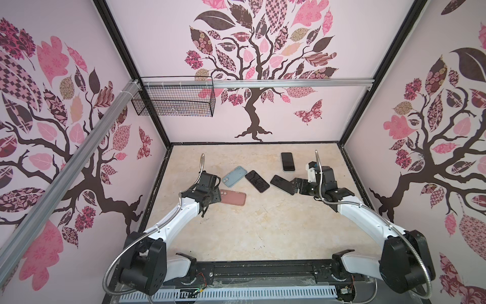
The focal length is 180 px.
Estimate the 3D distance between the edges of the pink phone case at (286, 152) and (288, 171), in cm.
13.7
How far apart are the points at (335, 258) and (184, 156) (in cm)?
95.7
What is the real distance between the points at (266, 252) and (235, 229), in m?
0.174
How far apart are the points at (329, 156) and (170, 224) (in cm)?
101.8
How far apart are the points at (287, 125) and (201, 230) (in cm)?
80.7
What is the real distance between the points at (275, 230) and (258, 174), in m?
0.326
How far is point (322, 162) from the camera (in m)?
1.138
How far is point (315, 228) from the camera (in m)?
0.879
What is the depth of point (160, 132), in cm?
114.4
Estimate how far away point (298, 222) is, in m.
0.898
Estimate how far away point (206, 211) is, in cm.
75.5
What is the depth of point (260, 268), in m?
0.779
